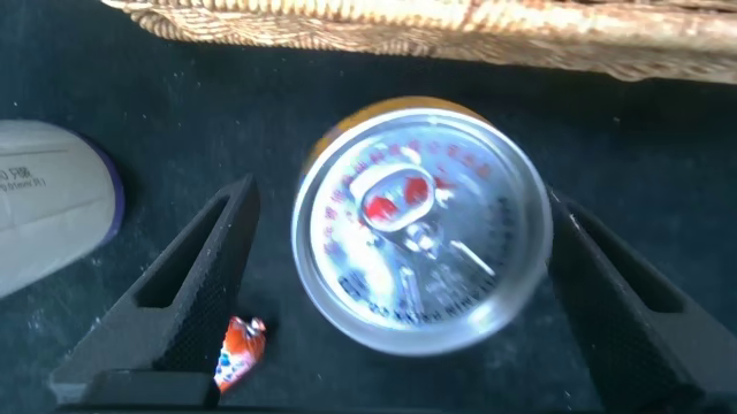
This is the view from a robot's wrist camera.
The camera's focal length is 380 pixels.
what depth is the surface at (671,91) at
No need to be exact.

0.16 m

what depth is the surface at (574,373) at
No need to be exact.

0.19 m

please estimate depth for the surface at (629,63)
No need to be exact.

0.13 m

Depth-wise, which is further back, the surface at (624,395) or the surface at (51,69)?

the surface at (51,69)

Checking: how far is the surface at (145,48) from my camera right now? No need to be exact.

0.15 m

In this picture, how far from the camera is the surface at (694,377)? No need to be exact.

0.06 m

